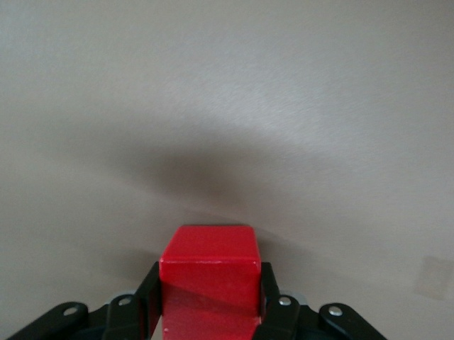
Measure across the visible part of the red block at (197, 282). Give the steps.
Physical size ≈ 4.8 cm
Endpoints: (162, 282), (259, 282)
Size in the image = 259 - 162 = 97 px
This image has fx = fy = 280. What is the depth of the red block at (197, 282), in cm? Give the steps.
Depth = focal length · physical size / size in the image = 280 · 4.8 / 97 = 13.9 cm
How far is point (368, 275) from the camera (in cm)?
18.8
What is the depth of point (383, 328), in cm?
19.5
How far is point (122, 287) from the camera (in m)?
0.19
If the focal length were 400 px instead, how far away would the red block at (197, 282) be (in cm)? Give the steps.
Depth = focal length · physical size / size in the image = 400 · 4.8 / 97 = 19.8 cm
